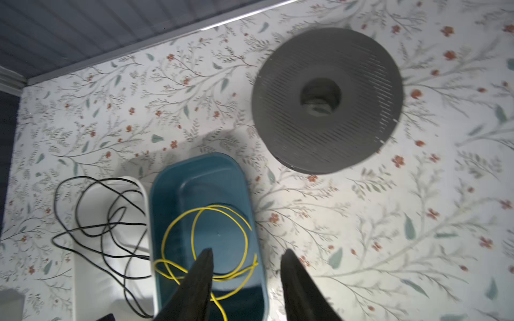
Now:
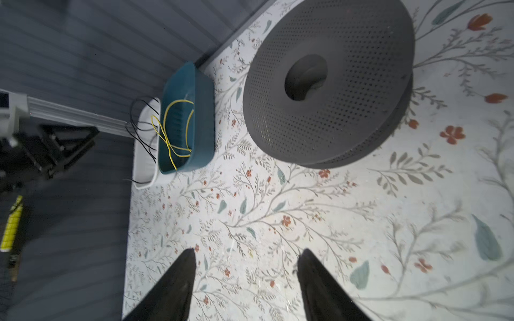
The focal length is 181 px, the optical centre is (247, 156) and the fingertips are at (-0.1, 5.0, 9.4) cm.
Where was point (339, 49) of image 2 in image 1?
[352, 84]
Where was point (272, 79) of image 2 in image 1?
[286, 87]
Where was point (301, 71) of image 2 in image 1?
[309, 87]
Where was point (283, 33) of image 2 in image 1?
[302, 48]
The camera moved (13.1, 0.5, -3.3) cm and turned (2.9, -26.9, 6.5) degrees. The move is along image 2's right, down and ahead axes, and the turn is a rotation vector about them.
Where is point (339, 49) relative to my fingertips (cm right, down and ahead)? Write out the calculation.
In image 1: (352, 84)
Lens distortion: small
With the camera's turn undone = (352, 84) rotated by (-2.9, 26.9, -6.5) degrees = (502, 35)
Parallax in x = 502 - 339 = 163 px
Pixels from centre = 502 - 247 = 255 px
Depth = (focal length · move right - pixels from centre · move ahead) / parallax = (181 · 13.1 - 255 · (-3.3)) / 163 = (2371.1 - (-841.5)) / 163 = 3212.6 / 163 = 19.7 cm
Right of the camera ≈ 10.0 cm
Down from the camera ≈ -11.0 cm
From the fingertips = (right, down, depth) - fingertips = (10.0, -11.0, 19.7) - (-0.1, 5.0, 9.4) = (10.1, -16.0, 10.3) cm
Between the fingers? no
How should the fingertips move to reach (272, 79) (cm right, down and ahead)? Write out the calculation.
In image 1: (286, 87)
Lens distortion: small
With the camera's turn undone = (286, 87) rotated by (-2.9, 26.9, -6.5) degrees = (381, 72)
Parallax in x = 381 - 272 = 109 px
Pixels from centre = 381 - 247 = 134 px
Depth = (focal length · move right - pixels from centre · move ahead) / parallax = (181 · 13.1 - 134 · (-3.3)) / 109 = (2371.1 - (-442.2)) / 109 = 2813.3 / 109 = 25.8 cm
Right of the camera ≈ 3.5 cm
Down from the camera ≈ -10.3 cm
From the fingertips = (right, down, depth) - fingertips = (3.5, -10.3, 25.8) - (-0.1, 5.0, 9.4) = (3.6, -15.3, 16.4) cm
Between the fingers? no
